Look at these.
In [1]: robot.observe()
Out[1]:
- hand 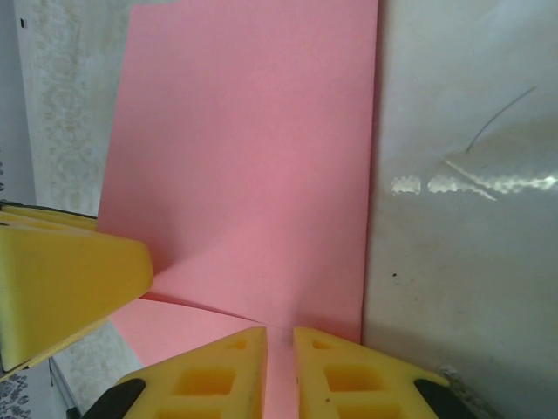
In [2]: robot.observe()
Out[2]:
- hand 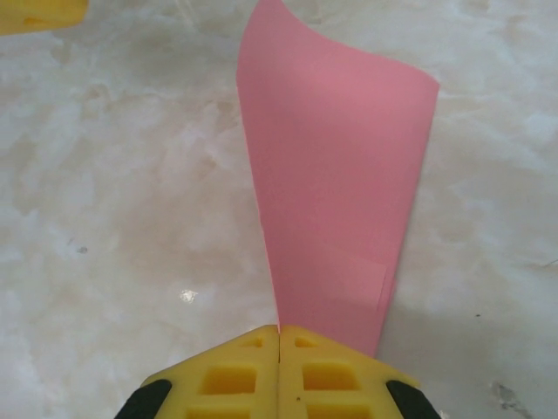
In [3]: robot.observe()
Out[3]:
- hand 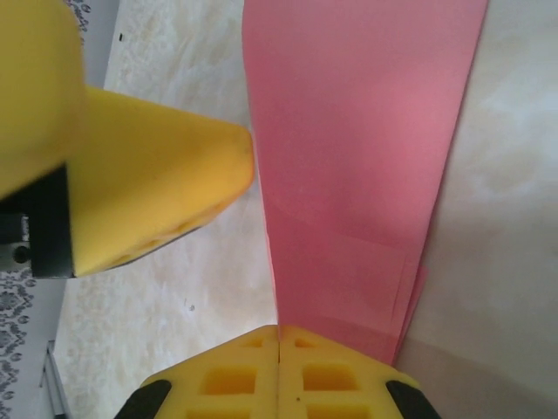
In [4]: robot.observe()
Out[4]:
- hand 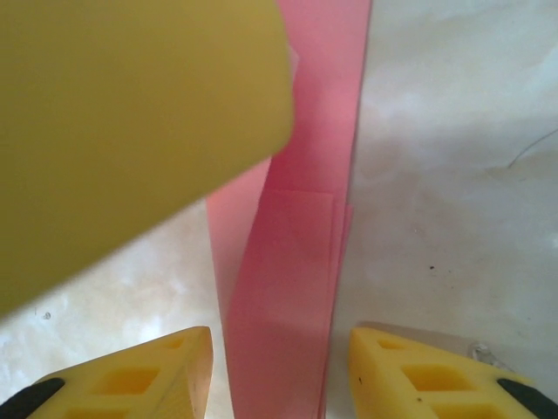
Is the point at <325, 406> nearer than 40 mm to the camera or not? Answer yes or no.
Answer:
no
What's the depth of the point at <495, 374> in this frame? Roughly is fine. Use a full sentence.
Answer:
The point at <495, 374> lies at roughly 64 mm from the camera.
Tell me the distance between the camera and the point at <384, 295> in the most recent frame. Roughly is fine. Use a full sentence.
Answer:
Measured from the camera, the point at <384, 295> in the most recent frame is 91 mm away.
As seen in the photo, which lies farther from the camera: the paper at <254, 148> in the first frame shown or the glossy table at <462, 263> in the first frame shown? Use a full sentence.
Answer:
Of the two, the paper at <254, 148> in the first frame shown and the glossy table at <462, 263> in the first frame shown, the farther is the paper.
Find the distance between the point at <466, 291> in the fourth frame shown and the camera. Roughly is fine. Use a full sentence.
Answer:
From the lens, the point at <466, 291> in the fourth frame shown is about 83 mm away.
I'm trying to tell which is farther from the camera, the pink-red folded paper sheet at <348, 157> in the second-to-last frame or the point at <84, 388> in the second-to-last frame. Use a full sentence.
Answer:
Of the pink-red folded paper sheet at <348, 157> in the second-to-last frame and the point at <84, 388> in the second-to-last frame, the one with the larger depth is the point at <84, 388> in the second-to-last frame.
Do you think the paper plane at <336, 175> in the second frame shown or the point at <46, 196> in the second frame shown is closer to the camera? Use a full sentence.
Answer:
In the comparison between the paper plane at <336, 175> in the second frame shown and the point at <46, 196> in the second frame shown, the closer to the camera is the paper plane at <336, 175> in the second frame shown.
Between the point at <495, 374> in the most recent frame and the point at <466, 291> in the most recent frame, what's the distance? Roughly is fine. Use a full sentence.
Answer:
The distance of the point at <495, 374> in the most recent frame from the point at <466, 291> in the most recent frame is about 22 mm.
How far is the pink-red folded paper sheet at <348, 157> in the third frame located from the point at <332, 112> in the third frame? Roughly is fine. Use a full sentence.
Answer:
Measured in 3D, the distance from the pink-red folded paper sheet at <348, 157> in the third frame to the point at <332, 112> in the third frame is 19 mm.
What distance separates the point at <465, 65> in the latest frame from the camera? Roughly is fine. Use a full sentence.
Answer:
The z-distance from the camera to the point at <465, 65> in the latest frame is 84 mm.
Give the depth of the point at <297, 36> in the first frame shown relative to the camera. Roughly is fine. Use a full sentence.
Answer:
The point at <297, 36> in the first frame shown is at a depth of 86 mm.
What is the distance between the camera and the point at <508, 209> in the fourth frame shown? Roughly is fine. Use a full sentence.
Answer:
The camera sees the point at <508, 209> in the fourth frame shown at a depth of 79 mm.
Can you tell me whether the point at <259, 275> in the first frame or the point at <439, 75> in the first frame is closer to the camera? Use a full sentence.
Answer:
Weighing the point at <259, 275> in the first frame against the point at <439, 75> in the first frame for camera distance, the nearer is the point at <439, 75> in the first frame.
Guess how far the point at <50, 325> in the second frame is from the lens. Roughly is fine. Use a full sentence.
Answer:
The distance from the camera to the point at <50, 325> in the second frame is 149 mm.
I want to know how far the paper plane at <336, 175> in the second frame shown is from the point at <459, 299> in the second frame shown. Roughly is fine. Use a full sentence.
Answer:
Between the paper plane at <336, 175> in the second frame shown and the point at <459, 299> in the second frame shown, the distance is 69 mm.
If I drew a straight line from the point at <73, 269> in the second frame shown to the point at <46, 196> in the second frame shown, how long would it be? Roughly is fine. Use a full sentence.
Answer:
The real-world distance between the point at <73, 269> in the second frame shown and the point at <46, 196> in the second frame shown is approximately 52 mm.
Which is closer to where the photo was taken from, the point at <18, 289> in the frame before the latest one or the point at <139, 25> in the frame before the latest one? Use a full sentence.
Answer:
Depth-wise, of the point at <18, 289> in the frame before the latest one and the point at <139, 25> in the frame before the latest one, the nearer is the point at <139, 25> in the frame before the latest one.
